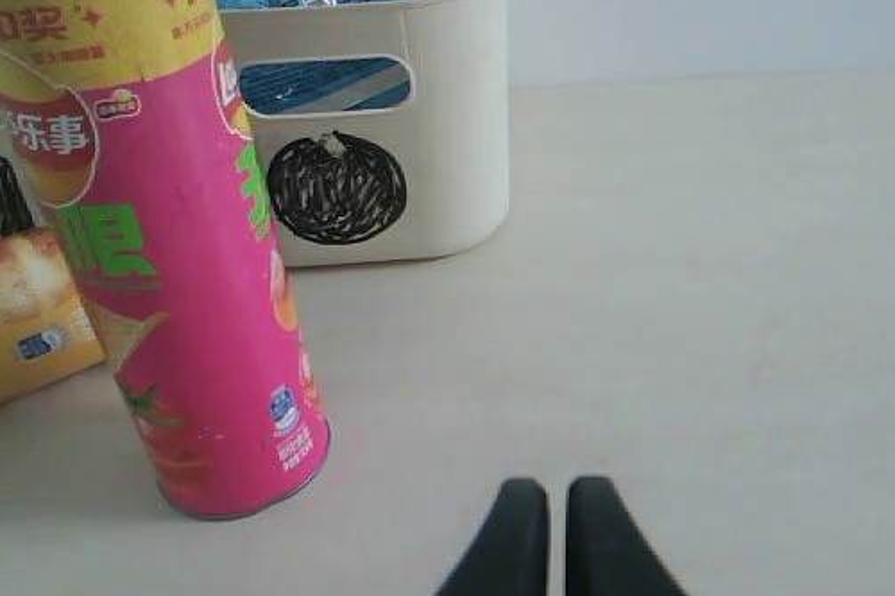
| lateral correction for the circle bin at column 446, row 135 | left |
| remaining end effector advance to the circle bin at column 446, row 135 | 32.8 cm |
